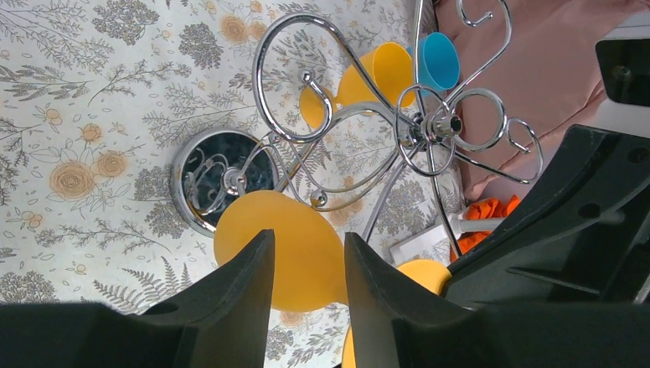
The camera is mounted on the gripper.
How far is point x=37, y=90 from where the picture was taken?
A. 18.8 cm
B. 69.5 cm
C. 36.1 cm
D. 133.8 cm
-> C.
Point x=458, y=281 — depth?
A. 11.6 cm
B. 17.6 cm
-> B.
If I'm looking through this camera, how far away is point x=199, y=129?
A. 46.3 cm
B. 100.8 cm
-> A.
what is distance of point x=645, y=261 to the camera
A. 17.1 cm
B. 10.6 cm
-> A.
